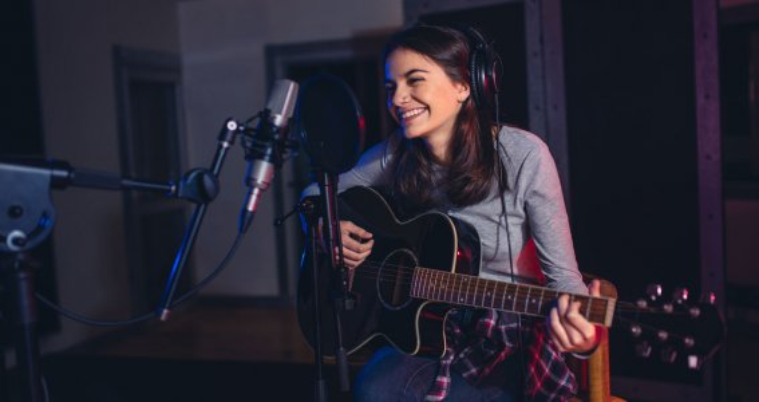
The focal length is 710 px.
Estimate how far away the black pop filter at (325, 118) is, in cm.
151.8
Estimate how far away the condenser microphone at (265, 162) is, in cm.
139.8
